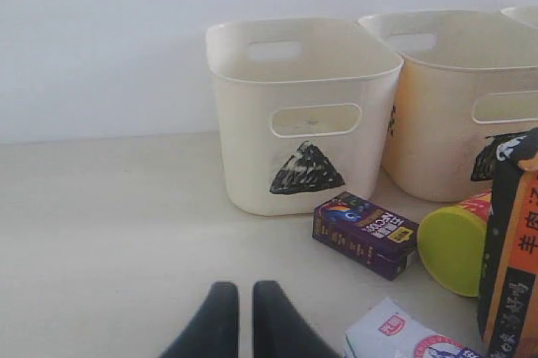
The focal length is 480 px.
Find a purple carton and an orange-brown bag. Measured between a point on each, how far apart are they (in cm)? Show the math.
Purple carton: at (364, 232), depth ~ 40.2 cm
Orange-brown bag: at (525, 255), depth ~ 26.9 cm
Gap across the image ~ 5.6 cm
Depth gap = 40.2 - 26.9 = 13.3 cm
Straight-line distance = sqrt(gap across the image**2 + depth gap**2) = sqrt(5.6**2 + 13.3**2) = 14.4 cm
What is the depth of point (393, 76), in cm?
42.0
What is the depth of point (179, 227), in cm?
47.6
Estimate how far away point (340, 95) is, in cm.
40.7
